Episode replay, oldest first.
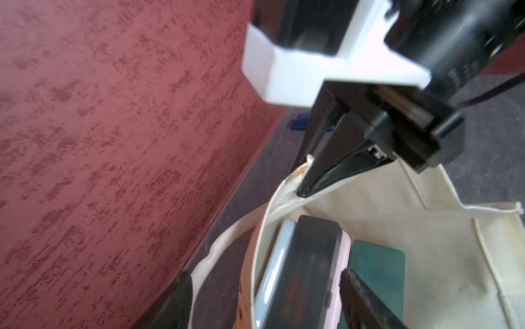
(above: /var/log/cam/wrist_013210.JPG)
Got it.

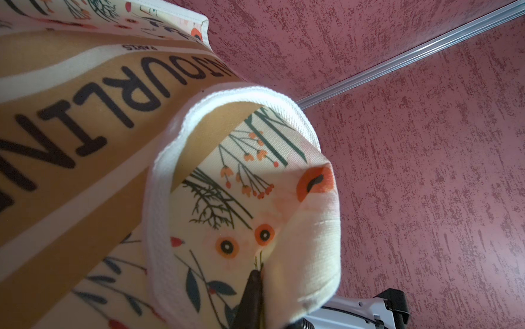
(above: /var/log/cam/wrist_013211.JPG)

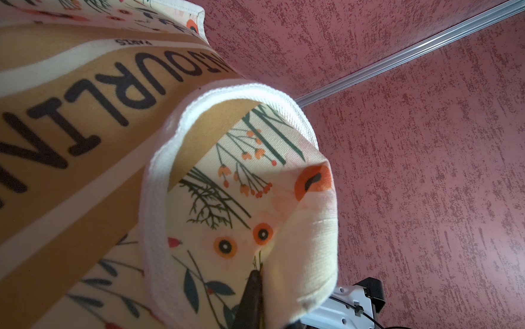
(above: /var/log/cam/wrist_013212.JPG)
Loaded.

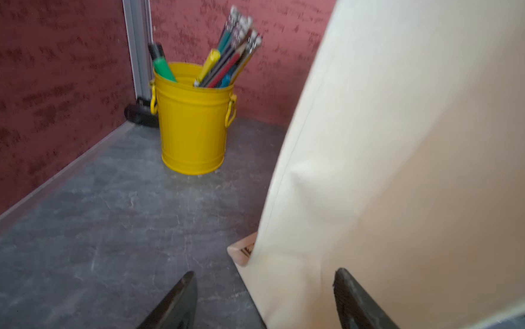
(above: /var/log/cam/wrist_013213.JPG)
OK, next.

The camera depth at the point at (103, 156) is 27.6 centimeters.
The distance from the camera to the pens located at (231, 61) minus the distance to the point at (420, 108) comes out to 12.8 centimeters.
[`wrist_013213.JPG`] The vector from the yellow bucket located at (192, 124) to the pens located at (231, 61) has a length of 8.3 centimeters.
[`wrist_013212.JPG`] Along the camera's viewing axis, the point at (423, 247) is 70.6 centimeters out.
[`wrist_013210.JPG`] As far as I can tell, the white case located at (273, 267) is 30.9 centimeters from the camera.
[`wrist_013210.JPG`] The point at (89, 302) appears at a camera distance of 43.0 centimeters.
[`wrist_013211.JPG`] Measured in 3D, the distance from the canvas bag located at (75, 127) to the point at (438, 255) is 97.1 centimeters.
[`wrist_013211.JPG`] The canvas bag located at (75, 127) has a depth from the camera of 9.5 centimeters.
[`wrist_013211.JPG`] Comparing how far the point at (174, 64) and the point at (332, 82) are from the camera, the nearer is the point at (174, 64).
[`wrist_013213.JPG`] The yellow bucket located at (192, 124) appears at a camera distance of 24.6 centimeters.
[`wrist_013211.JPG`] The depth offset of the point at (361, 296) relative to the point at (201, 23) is 55.6 centimeters.
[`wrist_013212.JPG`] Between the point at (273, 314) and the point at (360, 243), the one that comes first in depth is the point at (273, 314).
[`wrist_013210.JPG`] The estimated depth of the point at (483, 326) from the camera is 19.5 centimeters.
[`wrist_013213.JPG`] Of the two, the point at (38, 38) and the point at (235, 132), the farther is the point at (235, 132).
